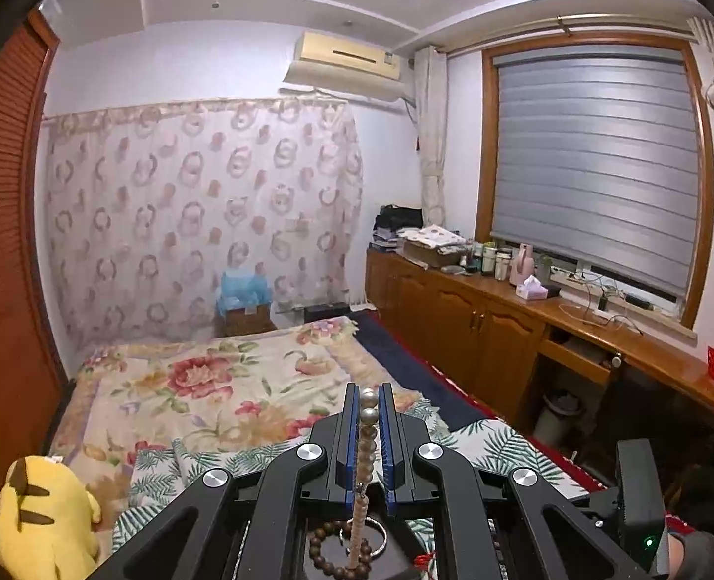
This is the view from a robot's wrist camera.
Q: between the spot at (423, 478) and the spot at (559, 126) which is further from camera
Answer in JSON.
A: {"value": "spot at (559, 126)"}
Q: Let me know how far beyond the spot at (477, 409) the spot at (312, 193) sits along the viewing direction. (in m) Answer in JSON.
A: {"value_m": 1.12}
Q: Answer this for the image: the spot at (115, 371) closer to the camera than the spot at (463, 315)? Answer in JSON.
A: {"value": true}
